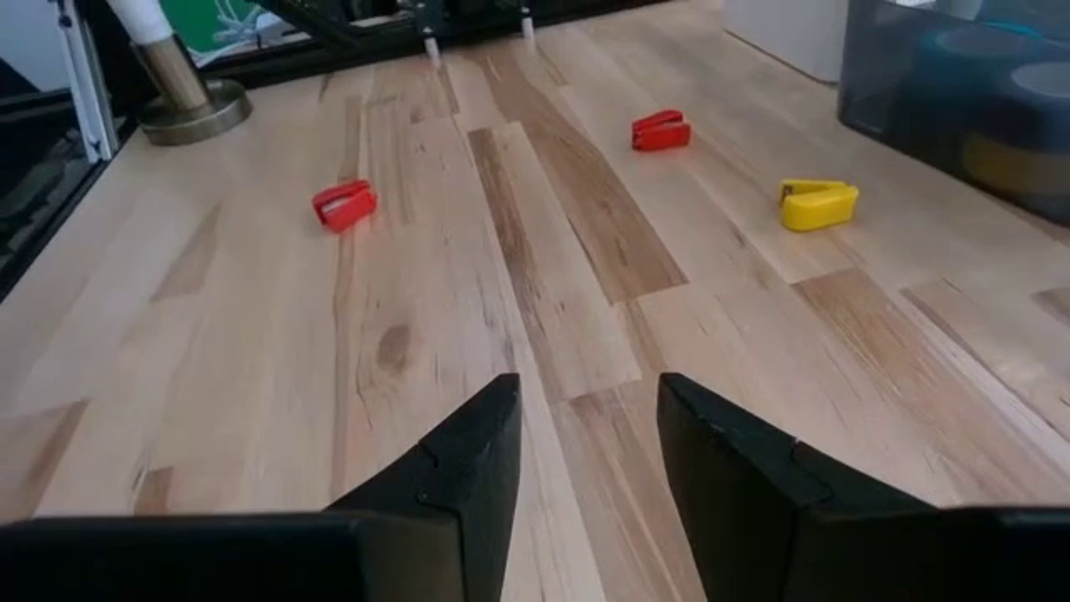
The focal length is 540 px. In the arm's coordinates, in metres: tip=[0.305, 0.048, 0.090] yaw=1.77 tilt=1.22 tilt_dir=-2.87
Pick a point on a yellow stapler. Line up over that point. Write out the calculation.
Yellow stapler: at (820, 201)
Where the gripper would land: (635, 592)
Offset right in the picture ≈ 0.121 m
Offset up in the picture ≈ 0.184 m
Picture right, in the arm's axes = (cos(yaw), sin(yaw)) = (cos(1.77), sin(1.77)) = (-0.198, 0.980)
Picture up, in the arm's axes = (-sin(yaw), cos(yaw)) = (-0.980, -0.198)
Move = offset right × picture right + offset up × picture up = 0.121 × (-0.198, 0.980) + 0.184 × (-0.980, -0.198) = (-0.204, 0.082) m
Goal = tip + move = (0.305, 0.048) + (-0.204, 0.082) = (0.101, 0.130) m
Distance to move = √((-0.204)² + 0.082²) = 0.220 m
Lined up before moving (within 0.02 m)? 0.220 ≥ 0.02, so no
